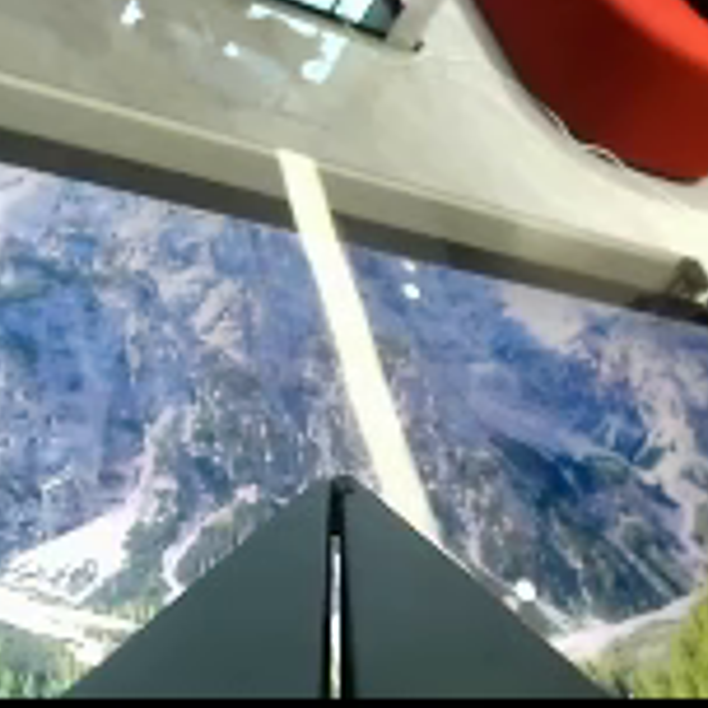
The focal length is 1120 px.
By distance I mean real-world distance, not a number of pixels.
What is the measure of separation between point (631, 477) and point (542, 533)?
0.155 m

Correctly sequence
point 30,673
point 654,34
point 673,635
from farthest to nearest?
point 654,34, point 673,635, point 30,673

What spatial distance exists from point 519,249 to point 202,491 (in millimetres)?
581

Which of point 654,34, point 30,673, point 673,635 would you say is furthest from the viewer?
point 654,34

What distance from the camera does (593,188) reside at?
2.767 m

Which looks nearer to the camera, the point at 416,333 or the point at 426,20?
the point at 416,333

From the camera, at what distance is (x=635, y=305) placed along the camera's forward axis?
49.72 inches

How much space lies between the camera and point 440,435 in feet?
3.057

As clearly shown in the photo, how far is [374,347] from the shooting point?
977 mm

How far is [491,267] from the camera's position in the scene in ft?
3.846

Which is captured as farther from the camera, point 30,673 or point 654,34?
point 654,34

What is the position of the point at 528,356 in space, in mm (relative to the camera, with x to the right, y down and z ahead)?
(167, 2, 1083)

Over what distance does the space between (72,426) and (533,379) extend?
471 millimetres

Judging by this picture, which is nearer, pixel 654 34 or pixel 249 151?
pixel 249 151

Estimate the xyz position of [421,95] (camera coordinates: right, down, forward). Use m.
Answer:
(0.162, -0.621, 2.681)

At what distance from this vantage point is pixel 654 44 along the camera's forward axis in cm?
287.7

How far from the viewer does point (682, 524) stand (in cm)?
100.4

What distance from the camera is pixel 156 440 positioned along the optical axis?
30.60 inches

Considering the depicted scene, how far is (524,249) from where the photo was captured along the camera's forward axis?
1.234 meters

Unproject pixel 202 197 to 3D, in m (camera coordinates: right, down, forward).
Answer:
(-0.138, -0.143, 1.016)

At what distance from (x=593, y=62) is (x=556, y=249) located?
186.7cm

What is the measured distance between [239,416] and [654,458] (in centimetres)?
43.1

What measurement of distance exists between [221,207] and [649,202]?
2.058m
